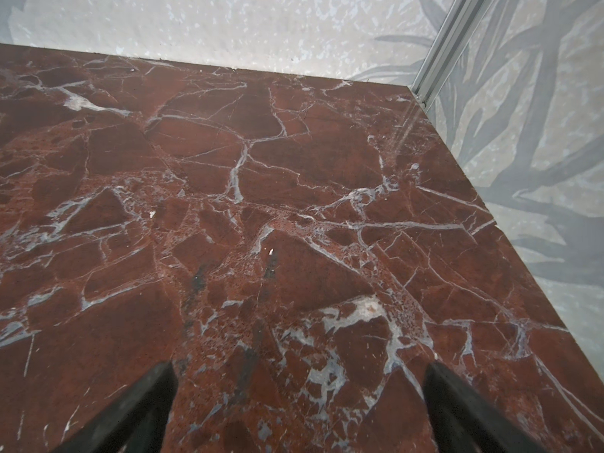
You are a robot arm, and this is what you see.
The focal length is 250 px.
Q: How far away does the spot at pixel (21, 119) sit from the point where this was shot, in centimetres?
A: Roughly 23.7 centimetres.
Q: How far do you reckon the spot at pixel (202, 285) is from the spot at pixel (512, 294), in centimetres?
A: About 26.5 centimetres.
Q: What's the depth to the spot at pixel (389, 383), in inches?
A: 6.8 inches or so.
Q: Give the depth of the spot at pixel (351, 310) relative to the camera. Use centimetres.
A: The camera is 19.5 centimetres from the spot at pixel (351, 310).
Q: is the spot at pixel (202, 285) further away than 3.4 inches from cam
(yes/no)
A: Yes
